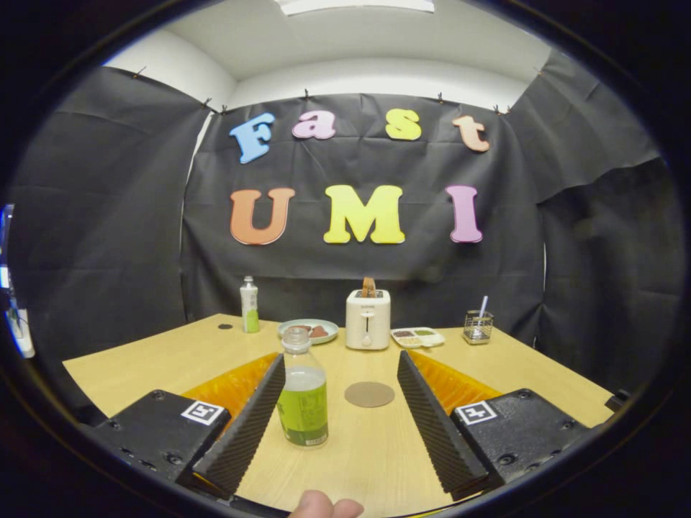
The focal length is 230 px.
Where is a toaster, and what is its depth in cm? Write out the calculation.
Position in the image: (366, 308)
Edge pixels: (345, 319), (390, 319)
Apparent size = 390 - 345 = 45 px
Physical size ≈ 11.7 cm
Distance = focal length · physical size / apparent size = 230 · 11.7 / 45 = 59.8 cm
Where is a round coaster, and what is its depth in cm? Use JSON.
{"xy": [369, 394], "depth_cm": 34.3}
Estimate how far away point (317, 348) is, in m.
0.59
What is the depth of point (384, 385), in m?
0.38
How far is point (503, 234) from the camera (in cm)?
87.2
